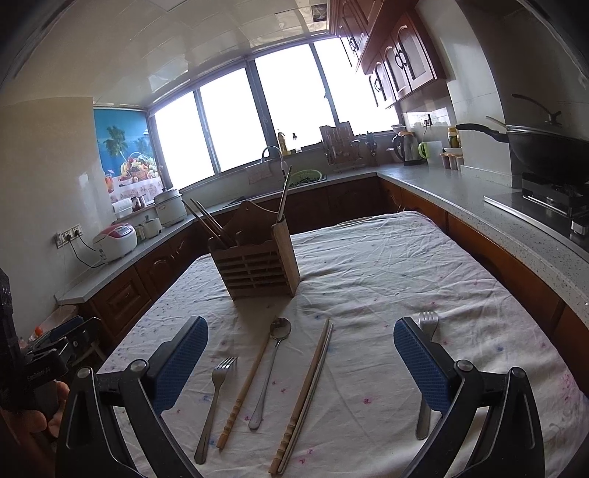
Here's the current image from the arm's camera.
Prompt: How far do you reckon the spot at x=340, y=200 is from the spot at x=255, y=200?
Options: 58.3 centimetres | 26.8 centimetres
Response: 58.3 centimetres

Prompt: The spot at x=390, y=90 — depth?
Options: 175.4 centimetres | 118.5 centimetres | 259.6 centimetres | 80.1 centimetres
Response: 118.5 centimetres

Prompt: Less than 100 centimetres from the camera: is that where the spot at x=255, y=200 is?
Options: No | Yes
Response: No

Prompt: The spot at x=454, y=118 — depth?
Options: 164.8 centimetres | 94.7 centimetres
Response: 94.7 centimetres

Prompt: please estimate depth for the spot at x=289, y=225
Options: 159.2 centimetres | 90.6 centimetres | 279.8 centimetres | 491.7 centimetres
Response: 159.2 centimetres

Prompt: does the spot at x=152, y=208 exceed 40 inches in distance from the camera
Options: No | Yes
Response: Yes

